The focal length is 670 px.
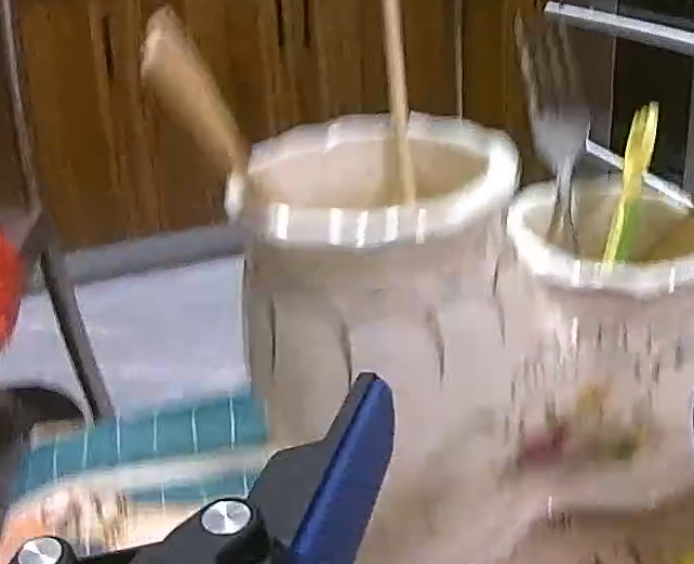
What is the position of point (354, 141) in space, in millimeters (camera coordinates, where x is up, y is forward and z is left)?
(46, 220, -2)

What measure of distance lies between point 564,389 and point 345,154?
10.4 centimetres

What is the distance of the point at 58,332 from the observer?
1.471 meters

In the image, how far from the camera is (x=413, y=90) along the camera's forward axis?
1586 mm

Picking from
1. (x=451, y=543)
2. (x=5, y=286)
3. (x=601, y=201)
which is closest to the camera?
(x=451, y=543)

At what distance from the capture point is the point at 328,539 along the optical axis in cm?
9.1

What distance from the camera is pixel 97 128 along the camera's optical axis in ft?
4.809

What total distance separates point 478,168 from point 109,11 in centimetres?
140.8

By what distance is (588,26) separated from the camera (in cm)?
91.2

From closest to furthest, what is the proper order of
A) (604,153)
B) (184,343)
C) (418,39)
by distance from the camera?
1. (604,153)
2. (184,343)
3. (418,39)

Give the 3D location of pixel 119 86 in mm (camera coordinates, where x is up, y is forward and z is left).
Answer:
(425, 1432, 546)

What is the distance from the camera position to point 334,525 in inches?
3.69

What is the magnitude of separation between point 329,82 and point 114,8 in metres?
0.550

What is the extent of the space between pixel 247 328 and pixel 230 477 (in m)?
0.122

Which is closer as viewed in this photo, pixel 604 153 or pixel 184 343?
pixel 604 153

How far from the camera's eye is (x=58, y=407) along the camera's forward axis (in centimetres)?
89.7

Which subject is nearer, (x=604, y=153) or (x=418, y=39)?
(x=604, y=153)

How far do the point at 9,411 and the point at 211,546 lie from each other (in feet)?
3.139

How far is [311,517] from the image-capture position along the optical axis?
9.0cm

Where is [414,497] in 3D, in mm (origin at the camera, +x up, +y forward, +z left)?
(-64, 192, -18)

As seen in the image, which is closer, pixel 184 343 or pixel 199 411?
pixel 199 411

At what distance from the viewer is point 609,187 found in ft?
0.813

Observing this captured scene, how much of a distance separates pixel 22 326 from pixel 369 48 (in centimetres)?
108.6
